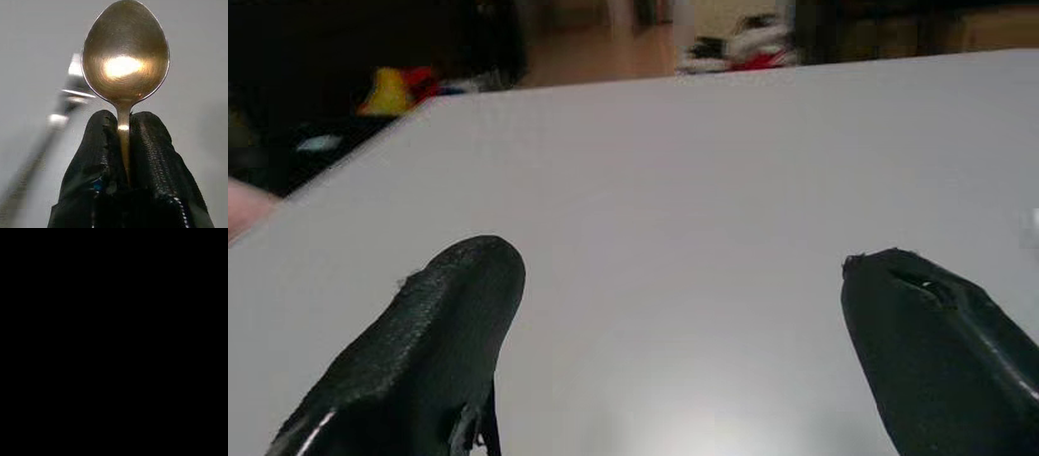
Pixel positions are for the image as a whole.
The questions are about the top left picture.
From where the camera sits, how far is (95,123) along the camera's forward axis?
3.45 inches

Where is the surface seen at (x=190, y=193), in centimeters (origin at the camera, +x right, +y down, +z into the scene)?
(2.0, 2.0, 6.3)

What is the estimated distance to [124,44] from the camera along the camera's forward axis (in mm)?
116

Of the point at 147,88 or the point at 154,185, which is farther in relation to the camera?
the point at 147,88

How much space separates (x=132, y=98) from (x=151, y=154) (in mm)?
46

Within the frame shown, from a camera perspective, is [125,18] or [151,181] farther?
[125,18]

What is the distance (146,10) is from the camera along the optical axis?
0.119 m

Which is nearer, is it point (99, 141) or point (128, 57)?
point (99, 141)

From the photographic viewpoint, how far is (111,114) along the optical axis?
10.0 cm

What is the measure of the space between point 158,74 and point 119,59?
0.066 ft

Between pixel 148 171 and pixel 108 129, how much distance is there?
0.021m

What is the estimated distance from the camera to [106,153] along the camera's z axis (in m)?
0.069

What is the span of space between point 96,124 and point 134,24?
0.195 ft

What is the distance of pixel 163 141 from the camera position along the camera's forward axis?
76 millimetres

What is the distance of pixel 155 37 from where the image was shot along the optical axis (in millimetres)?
116

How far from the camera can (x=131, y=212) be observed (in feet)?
0.218

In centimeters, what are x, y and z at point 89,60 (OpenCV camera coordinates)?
(-1.2, -2.7, 11.8)
